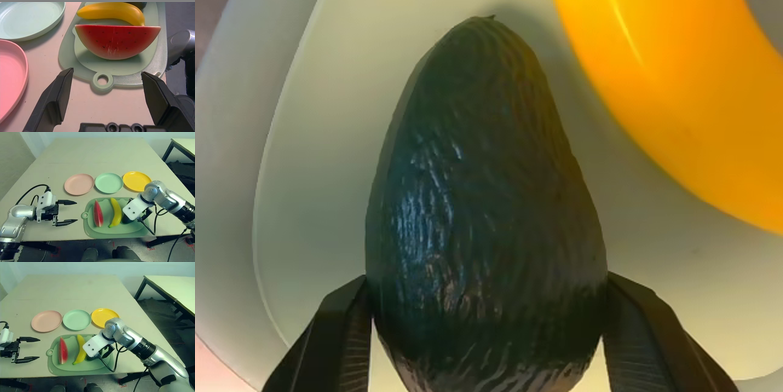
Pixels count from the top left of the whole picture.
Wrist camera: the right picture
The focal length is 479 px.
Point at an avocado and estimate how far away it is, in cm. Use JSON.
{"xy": [484, 224], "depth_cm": 9.6}
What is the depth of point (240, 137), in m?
0.137
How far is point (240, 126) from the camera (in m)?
0.136
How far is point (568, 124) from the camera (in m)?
0.134
